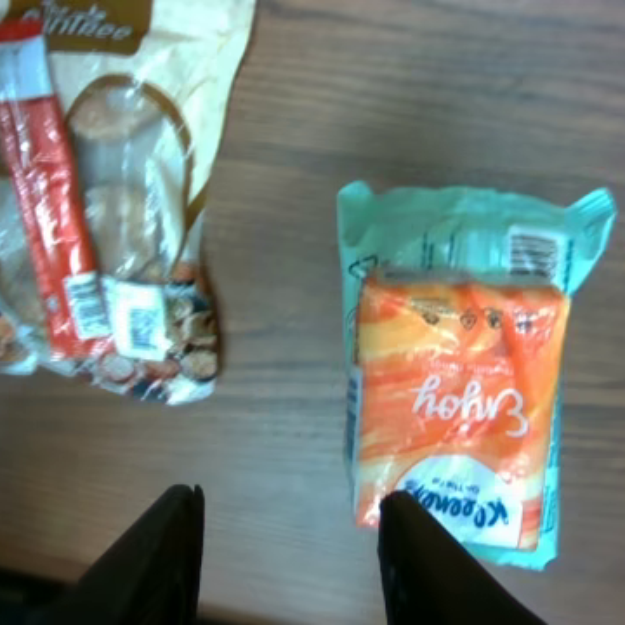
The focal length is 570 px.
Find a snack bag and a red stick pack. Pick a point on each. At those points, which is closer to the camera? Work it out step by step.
Snack bag: pixel (467, 259), depth ≈ 16.5 cm
Red stick pack: pixel (35, 148), depth ≈ 25.9 cm
Compare the depths: 16.5 < 25.9
Closer to the camera: snack bag
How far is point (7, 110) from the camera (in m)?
0.25
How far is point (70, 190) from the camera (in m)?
0.27
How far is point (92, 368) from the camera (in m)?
0.30
